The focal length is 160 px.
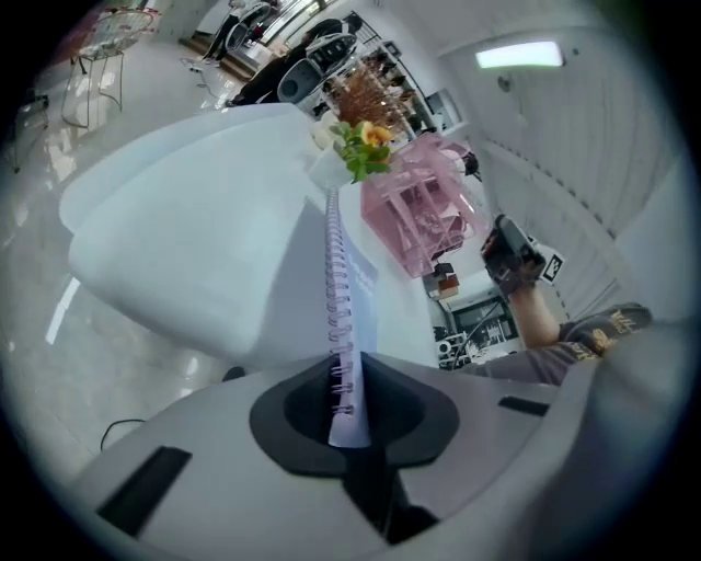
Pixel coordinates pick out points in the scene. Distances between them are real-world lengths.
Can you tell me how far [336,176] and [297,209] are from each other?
8.9 centimetres

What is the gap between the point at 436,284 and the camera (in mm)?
4886

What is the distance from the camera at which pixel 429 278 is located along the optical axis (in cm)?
504.1

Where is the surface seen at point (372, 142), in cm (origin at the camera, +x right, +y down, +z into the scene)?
(3.4, -19.5, 20.1)

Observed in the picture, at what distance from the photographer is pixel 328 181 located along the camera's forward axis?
252 mm

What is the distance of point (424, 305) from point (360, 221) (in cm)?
39.0

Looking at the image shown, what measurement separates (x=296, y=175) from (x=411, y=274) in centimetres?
43.7

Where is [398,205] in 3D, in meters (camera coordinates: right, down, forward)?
(0.111, -0.164, 0.354)

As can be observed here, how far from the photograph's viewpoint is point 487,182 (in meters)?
3.012

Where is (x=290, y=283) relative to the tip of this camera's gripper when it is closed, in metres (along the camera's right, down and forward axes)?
(-0.073, -0.046, 0.066)

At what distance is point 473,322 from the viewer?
588.4 centimetres

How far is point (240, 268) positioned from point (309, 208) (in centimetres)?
14.5

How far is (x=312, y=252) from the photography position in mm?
215

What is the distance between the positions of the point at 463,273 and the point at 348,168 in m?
5.802

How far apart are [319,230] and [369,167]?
0.125 meters

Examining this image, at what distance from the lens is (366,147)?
0.670 ft

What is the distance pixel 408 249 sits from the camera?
49.5cm

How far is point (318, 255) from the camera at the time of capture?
0.223 metres

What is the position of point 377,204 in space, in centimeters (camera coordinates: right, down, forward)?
(6.3, -16.6, 35.7)
